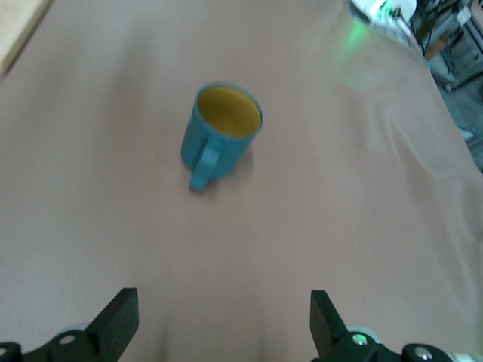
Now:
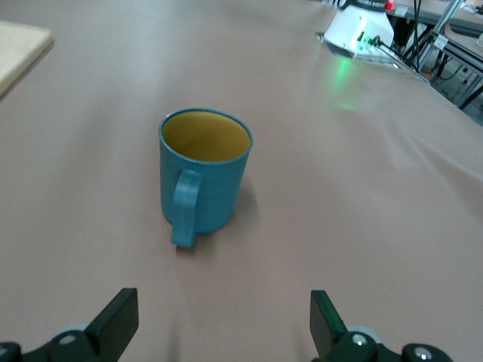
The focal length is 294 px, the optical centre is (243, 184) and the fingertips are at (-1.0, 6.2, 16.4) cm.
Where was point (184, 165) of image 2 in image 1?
[210, 133]
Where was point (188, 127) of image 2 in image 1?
[215, 98]
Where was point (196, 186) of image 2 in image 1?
[217, 153]
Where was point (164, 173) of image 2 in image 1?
[192, 131]
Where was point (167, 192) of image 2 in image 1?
[191, 146]
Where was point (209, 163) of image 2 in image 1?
[229, 137]
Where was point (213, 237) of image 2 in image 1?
[216, 183]
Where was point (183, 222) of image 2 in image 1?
[203, 173]
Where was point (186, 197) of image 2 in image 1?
[209, 161]
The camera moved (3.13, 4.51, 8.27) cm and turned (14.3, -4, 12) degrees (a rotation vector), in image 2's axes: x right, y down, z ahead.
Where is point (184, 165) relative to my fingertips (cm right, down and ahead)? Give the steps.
Match in image 1: (210, 133)
Lens distortion: small
Corrected for the turn = (210, 133) rotated by (-14.3, 4, -12) degrees = (229, 212)
Shift in y = 212 - 165 = 47 px
Pixels from centre = 212 - 184 = 28 px
Depth = (focal length · move down - pixels from centre · move ahead) / shift = (294 · 4.51 - 28 · 8.27) / 47 = (1325.94 - 231.56) / 47 = 1094.38 / 47 = 23.3 cm
Right of the camera = (x - centre x) · depth / focal length = (184 - 243) · 23.3 / 294 = -4.7 cm
Down from the camera = (y - centre y) · depth / focal length = (165 - 184) · 23.3 / 294 = -1.5 cm
Offset = (right, down, depth) - fingertips = (-4.7, -1.5, 23.3) - (-1.0, 6.2, 16.4) = (-3.7, -7.7, 6.9) cm
Is that point where the fingertips would close? no
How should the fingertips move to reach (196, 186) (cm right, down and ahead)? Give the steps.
Match in image 1: (217, 153)
Lens distortion: small
Corrected for the turn = (217, 153) rotated by (-14.3, 4, -12) degrees = (239, 230)
Shift in y = 230 - 186 = 44 px
Pixels from centre = 230 - 184 = 46 px
Depth = (focal length · move down - pixels from centre · move ahead) / shift = (294 · 4.51 - 46 · 8.27) / 44 = (1325.94 - 380.42) / 44 = 945.52 / 44 = 21.5 cm
Right of the camera = (x - centre x) · depth / focal length = (196 - 243) · 21.5 / 294 = -3.4 cm
Down from the camera = (y - centre y) · depth / focal length = (186 - 184) · 21.5 / 294 = 0.1 cm
Offset = (right, down, depth) - fingertips = (-3.4, 0.1, 21.5) - (-1.0, 6.2, 16.4) = (-2.4, -6.1, 5.1) cm
Is that point where the fingertips would close? no
